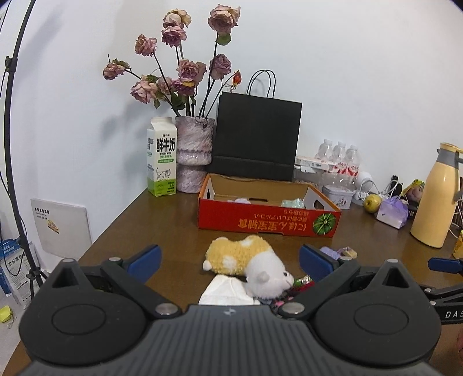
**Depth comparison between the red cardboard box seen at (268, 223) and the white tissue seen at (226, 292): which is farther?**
the red cardboard box

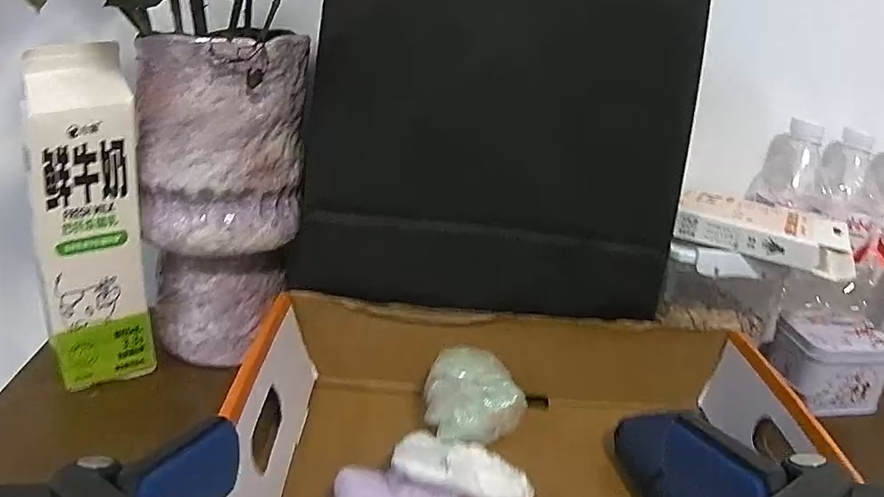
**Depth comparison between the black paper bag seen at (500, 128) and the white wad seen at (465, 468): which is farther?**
the black paper bag

